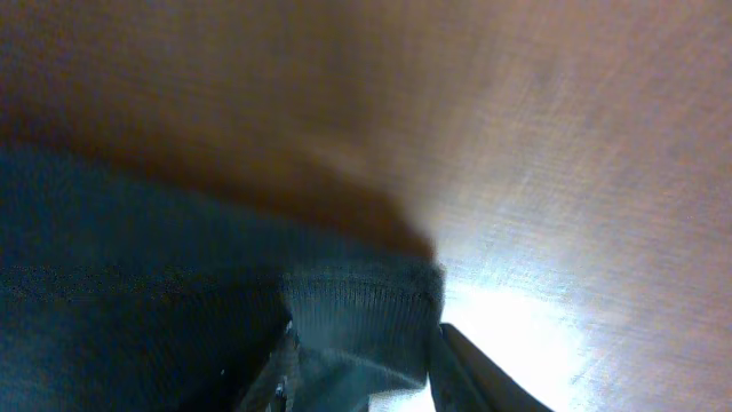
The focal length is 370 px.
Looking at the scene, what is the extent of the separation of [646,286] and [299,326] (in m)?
0.112

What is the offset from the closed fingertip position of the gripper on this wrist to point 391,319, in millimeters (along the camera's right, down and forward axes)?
(10, 2, 26)

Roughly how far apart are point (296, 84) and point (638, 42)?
0.306 ft

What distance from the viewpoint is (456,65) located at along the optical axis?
10.2 cm

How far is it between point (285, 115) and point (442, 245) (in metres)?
0.062

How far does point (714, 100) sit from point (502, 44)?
60 mm

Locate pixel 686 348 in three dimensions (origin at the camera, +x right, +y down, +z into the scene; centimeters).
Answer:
(10.6, 4.7, 12.0)

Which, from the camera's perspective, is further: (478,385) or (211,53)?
(211,53)

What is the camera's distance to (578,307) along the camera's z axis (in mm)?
119

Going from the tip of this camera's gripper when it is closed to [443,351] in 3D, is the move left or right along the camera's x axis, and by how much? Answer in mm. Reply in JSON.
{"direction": "right", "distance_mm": 19}

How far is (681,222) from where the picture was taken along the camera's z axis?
11.0 cm

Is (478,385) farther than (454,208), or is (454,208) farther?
(454,208)

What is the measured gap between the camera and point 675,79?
100 millimetres

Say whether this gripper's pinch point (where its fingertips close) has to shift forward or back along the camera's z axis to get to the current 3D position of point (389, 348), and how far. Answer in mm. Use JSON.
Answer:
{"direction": "forward", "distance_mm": 28}

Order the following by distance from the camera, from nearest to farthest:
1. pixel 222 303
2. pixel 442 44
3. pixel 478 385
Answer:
pixel 478 385 < pixel 442 44 < pixel 222 303

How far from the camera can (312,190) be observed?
114 millimetres

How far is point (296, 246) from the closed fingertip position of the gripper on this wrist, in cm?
3.7

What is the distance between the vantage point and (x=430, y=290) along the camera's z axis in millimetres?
119

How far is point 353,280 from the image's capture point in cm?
11.8

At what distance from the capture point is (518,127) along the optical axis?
0.106m

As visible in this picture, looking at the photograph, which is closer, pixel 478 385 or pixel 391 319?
pixel 478 385

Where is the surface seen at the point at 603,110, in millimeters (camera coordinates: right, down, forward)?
(67, -26, 103)

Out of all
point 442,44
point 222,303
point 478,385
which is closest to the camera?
point 478,385

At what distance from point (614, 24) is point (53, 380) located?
21.3 cm

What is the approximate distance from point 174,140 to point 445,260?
0.091m

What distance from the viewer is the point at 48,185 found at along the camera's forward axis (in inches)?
4.51

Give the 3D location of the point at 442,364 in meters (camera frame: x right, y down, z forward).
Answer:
(0.019, 0.038, 0.089)
